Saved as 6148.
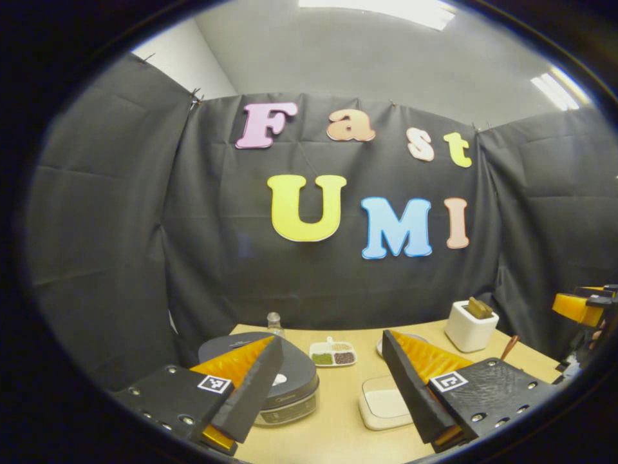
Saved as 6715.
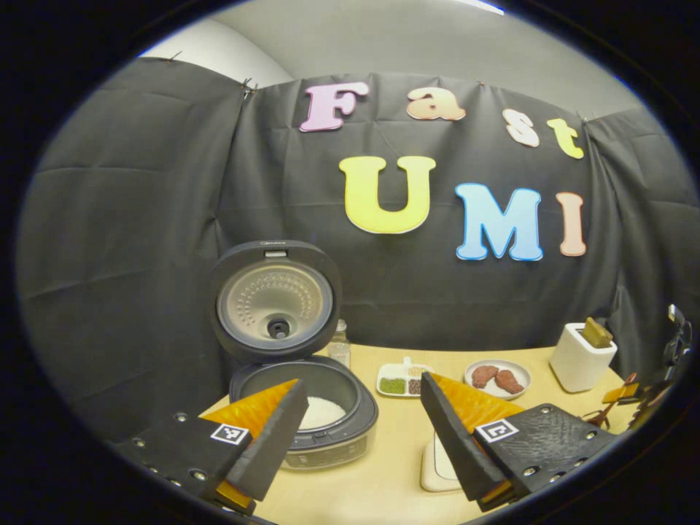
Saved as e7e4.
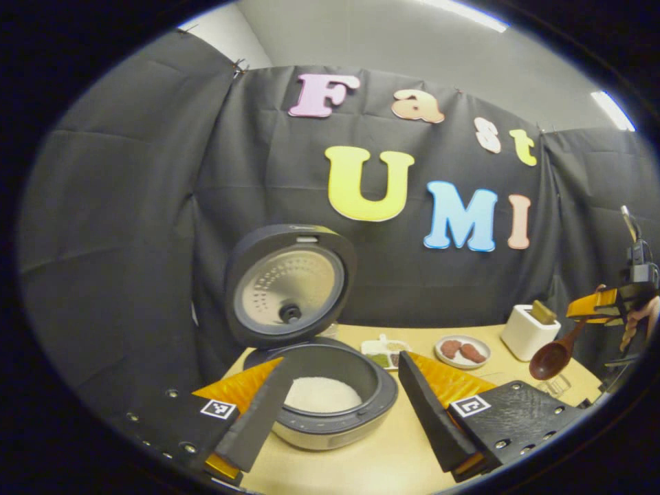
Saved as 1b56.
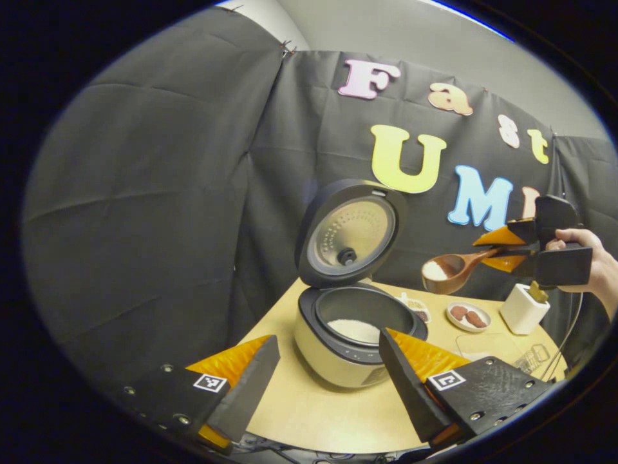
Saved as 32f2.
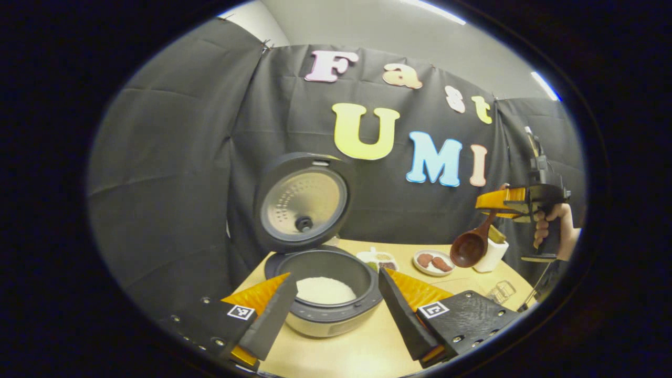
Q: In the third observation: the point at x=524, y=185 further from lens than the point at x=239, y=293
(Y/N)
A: Y.
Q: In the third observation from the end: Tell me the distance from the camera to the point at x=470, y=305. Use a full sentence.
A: The distance between the lens and the point at x=470, y=305 is 33.6 inches.
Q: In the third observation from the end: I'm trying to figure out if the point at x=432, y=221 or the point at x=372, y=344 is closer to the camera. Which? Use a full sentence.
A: From the camera's viewpoint, the closer of the point at x=432, y=221 and the point at x=372, y=344 is the point at x=372, y=344.
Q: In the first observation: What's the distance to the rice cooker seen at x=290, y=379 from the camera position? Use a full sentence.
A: The rice cooker seen at x=290, y=379 appears at a camera distance of 12.2 inches.
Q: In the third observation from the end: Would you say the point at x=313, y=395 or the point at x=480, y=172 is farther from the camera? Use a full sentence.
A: Of the point at x=313, y=395 and the point at x=480, y=172, the camera is farther from the point at x=480, y=172.
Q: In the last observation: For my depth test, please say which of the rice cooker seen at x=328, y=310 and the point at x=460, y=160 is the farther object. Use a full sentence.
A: Measured from the camera, the farther of the rice cooker seen at x=328, y=310 and the point at x=460, y=160 is the point at x=460, y=160.
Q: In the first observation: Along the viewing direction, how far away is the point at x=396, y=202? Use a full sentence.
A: Looking through the camera, the point at x=396, y=202 is about 35.4 inches away.
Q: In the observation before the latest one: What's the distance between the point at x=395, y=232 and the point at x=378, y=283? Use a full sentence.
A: A straight line from the point at x=395, y=232 to the point at x=378, y=283 would be 21.4 inches long.
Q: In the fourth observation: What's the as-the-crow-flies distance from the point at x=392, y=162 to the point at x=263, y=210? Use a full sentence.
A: Measured in 3D, the distance from the point at x=392, y=162 to the point at x=263, y=210 is 24.1 inches.
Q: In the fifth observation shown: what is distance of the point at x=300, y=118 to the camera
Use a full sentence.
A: The distance between the camera and the point at x=300, y=118 comes out to 29.7 inches.
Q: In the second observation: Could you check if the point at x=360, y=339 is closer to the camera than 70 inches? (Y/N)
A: Y.
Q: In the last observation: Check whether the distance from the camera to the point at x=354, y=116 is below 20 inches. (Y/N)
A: N.
